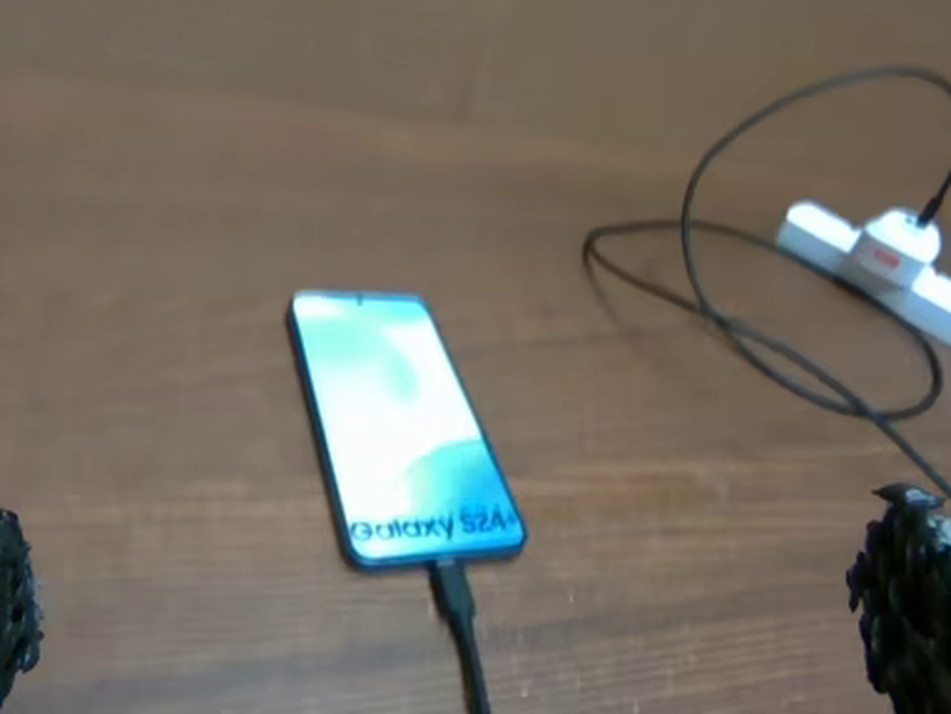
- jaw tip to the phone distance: 242 mm
